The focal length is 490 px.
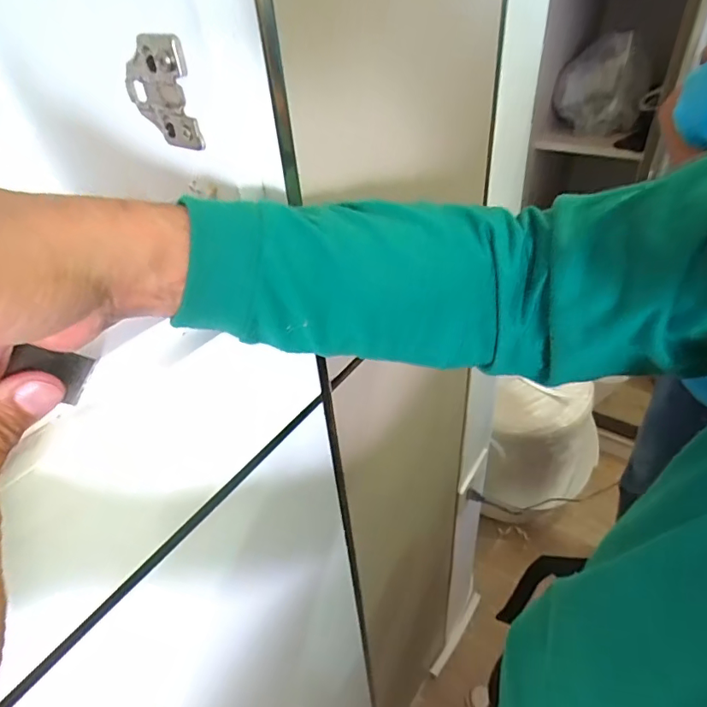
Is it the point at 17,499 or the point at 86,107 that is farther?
the point at 86,107

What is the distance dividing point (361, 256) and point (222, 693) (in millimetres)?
1156

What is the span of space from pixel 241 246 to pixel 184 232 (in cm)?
2.8

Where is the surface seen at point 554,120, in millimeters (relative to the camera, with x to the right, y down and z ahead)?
(495, -575, 1199)

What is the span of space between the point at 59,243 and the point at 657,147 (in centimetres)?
128.4

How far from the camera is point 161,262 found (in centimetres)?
20.5

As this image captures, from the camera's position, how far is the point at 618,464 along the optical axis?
63.08 inches

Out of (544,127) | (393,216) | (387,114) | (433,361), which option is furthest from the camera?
(544,127)

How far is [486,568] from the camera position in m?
1.392

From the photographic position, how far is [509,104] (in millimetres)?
686

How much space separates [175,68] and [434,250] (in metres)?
0.157

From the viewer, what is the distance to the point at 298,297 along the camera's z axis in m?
0.246

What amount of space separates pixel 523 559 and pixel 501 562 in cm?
7.7

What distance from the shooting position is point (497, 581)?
1.360m

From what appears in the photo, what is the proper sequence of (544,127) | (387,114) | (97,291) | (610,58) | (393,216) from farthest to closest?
(544,127)
(610,58)
(387,114)
(393,216)
(97,291)

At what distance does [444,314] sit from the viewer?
0.273 m

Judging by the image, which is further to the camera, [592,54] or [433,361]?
[592,54]

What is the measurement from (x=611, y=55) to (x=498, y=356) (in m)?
1.057

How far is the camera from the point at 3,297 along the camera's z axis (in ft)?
0.491

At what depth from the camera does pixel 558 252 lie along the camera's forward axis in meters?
0.273

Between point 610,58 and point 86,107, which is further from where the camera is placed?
point 610,58

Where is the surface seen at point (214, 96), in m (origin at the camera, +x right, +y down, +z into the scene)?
(-0.076, -0.141, 0.266)

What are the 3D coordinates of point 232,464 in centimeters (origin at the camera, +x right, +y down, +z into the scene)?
(-7.9, 7.2, 31.6)
